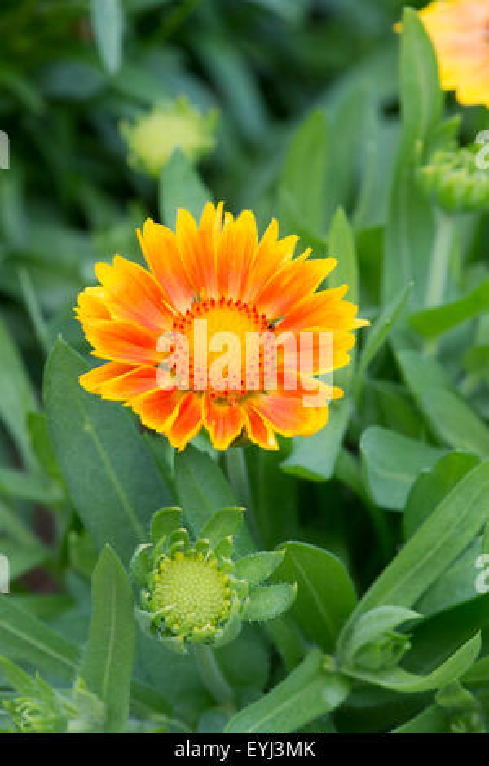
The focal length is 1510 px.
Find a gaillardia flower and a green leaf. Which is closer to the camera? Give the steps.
Gaillardia flower: pixel (214, 318), depth ≈ 38.9 cm
Green leaf: pixel (405, 188), depth ≈ 48.8 cm
Comparison: 38.9 < 48.8
Answer: gaillardia flower
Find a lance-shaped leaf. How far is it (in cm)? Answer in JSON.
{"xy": [101, 458], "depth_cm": 42.0}
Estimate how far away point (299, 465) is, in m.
0.412
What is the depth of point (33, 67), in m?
0.616
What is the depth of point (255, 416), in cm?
37.3
